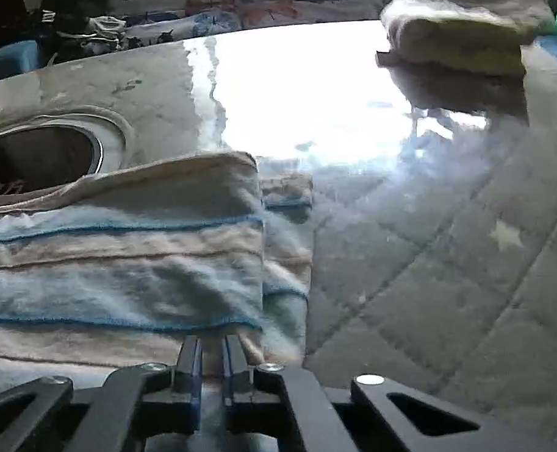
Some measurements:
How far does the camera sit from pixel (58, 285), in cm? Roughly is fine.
21
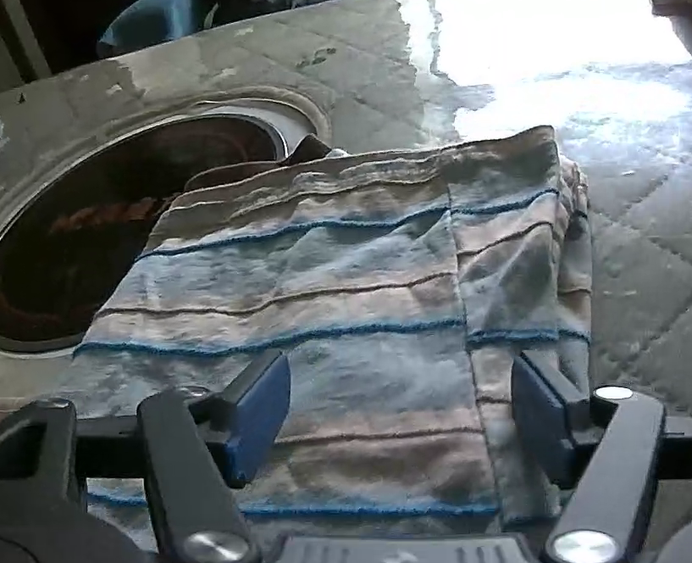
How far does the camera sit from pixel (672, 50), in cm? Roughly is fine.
34
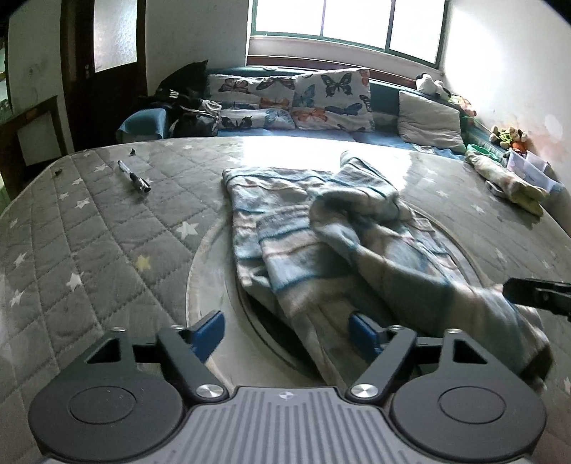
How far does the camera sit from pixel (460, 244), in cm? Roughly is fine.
28
